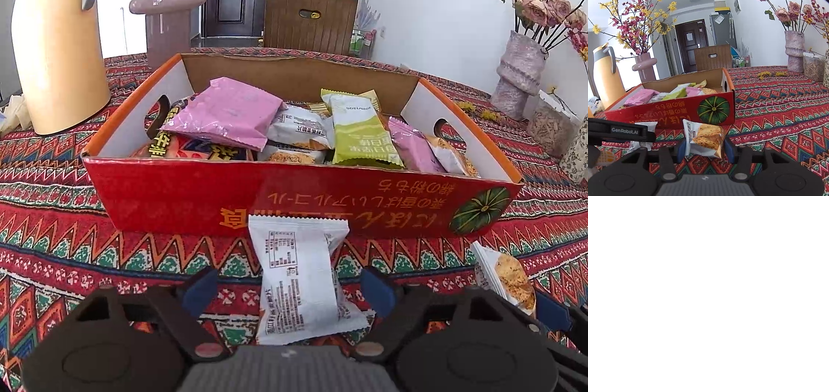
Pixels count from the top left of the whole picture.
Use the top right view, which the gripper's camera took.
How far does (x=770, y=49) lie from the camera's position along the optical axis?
3.759ft

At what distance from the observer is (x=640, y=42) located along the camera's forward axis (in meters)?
0.510

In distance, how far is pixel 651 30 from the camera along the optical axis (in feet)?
1.759

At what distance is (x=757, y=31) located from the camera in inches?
53.71

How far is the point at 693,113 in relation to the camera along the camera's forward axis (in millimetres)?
222

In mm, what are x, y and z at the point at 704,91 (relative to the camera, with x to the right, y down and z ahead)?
(-8, -13, 255)

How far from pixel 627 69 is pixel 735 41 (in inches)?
114.43

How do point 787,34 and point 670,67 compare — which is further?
point 670,67

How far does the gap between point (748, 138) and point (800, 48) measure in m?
0.625

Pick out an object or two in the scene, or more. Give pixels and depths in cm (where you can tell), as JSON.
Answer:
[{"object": "cracker packet", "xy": [705, 139], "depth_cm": 13.2}, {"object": "jar", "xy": [813, 67]}]

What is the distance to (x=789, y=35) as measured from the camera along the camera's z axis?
1.634ft

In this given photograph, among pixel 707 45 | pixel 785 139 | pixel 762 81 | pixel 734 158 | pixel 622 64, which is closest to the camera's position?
pixel 734 158

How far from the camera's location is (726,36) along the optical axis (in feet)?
9.370

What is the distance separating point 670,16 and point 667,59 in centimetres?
199.6

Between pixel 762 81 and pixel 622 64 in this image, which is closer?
pixel 762 81

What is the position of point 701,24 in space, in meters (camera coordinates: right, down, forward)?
(-0.251, -2.901, 4.167)

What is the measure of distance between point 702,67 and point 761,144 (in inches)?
47.41

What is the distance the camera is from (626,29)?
407 mm
